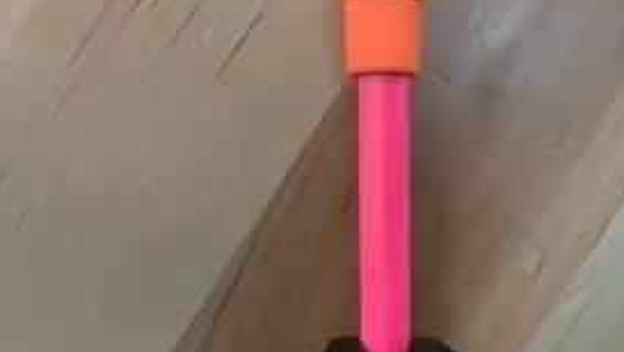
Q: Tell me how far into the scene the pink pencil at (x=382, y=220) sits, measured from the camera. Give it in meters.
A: It's 0.097 m away.
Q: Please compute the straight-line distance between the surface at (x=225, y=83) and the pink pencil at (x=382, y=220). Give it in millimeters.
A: It comes to 29 mm.
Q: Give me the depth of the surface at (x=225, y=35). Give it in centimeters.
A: About 10.3 cm.
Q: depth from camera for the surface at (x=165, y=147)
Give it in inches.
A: 4.1 in.
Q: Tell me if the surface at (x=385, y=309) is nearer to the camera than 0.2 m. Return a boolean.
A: True
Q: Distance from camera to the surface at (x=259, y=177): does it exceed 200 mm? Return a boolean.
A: False
